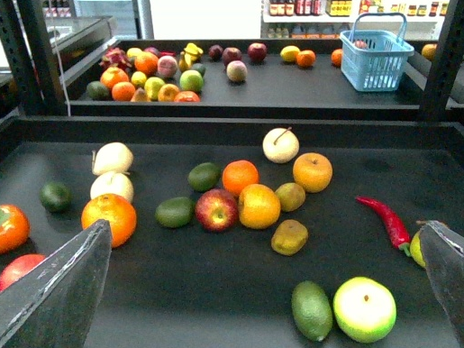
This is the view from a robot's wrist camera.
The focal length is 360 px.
### Judging by the image, how wide do you think the green avocado-shaped fruit is?
Approximately 6 centimetres.

### How much is the width of the red apple near (216, 209)?
Approximately 8 centimetres.

### Along the viewing direction, how far away is the large black metal-framed shelf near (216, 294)?
Approximately 58 centimetres.

### Who's farther from the camera here, the green avocado-shaped fruit or the red chili pepper?
The red chili pepper.

### how far the green avocado-shaped fruit near (312, 309) from the green-white apple near (366, 307)
Approximately 7 centimetres.

